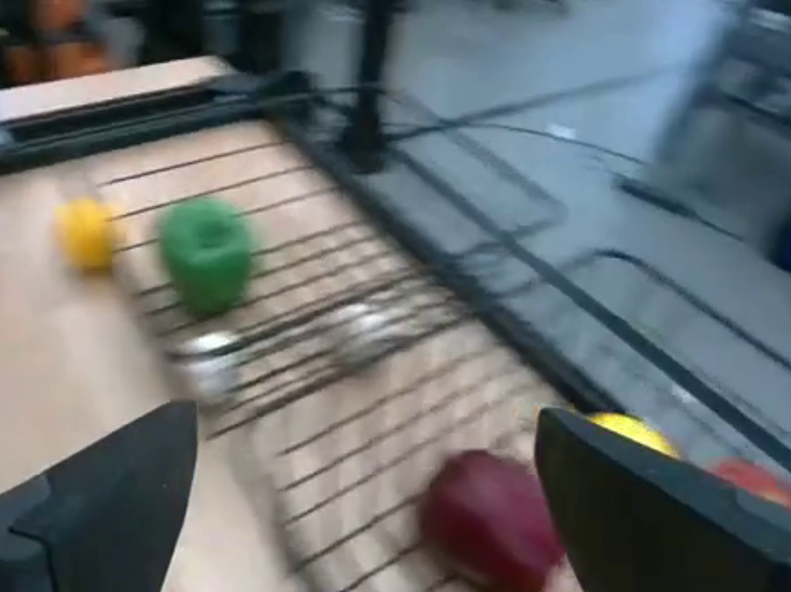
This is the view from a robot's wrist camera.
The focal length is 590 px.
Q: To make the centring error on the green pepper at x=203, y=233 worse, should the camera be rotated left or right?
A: right
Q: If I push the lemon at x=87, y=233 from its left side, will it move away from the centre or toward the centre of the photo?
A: toward the centre
